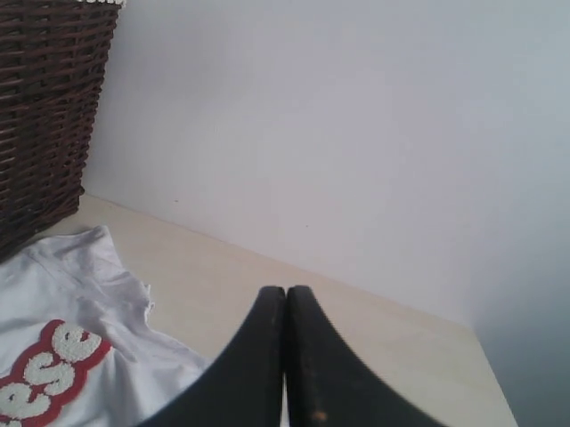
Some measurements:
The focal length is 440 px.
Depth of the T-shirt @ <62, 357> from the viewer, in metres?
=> ~0.431 metres
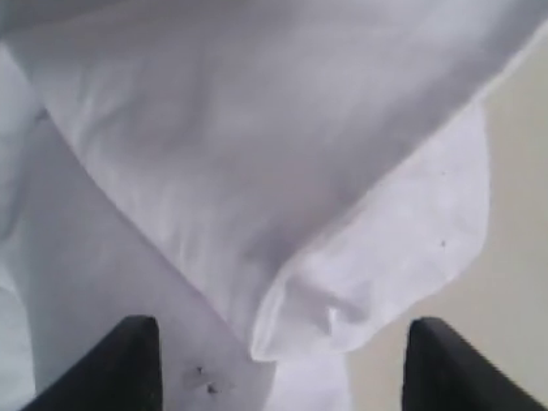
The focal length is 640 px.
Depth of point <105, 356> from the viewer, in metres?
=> ~0.099 metres
